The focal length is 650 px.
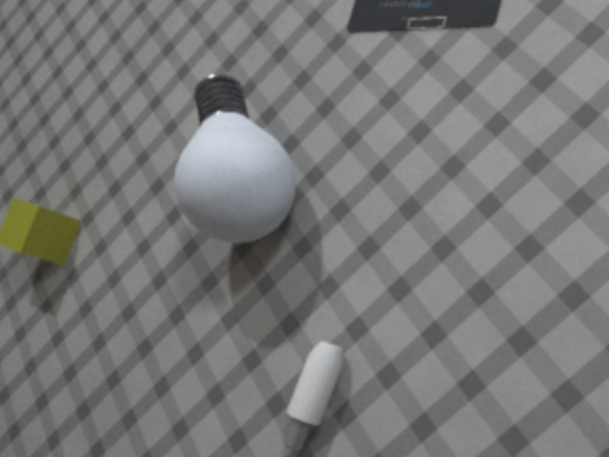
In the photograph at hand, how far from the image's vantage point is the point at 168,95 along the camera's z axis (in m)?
0.427

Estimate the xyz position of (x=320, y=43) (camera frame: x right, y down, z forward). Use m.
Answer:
(0.009, -0.102, 0.365)

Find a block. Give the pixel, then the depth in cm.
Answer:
(38, 232), 41.9 cm

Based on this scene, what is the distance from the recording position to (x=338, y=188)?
1.075 ft

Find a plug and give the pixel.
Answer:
(312,392)

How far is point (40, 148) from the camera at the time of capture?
492 millimetres

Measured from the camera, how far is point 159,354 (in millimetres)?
364

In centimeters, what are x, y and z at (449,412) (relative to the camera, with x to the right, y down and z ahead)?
(5.9, 7.5, 26.1)

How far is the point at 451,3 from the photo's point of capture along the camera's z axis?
32.0 centimetres

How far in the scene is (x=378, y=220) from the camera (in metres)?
0.308

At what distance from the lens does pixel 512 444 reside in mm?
243

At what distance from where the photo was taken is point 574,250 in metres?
0.250

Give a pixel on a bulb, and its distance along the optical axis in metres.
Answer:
[232,168], 0.299 metres
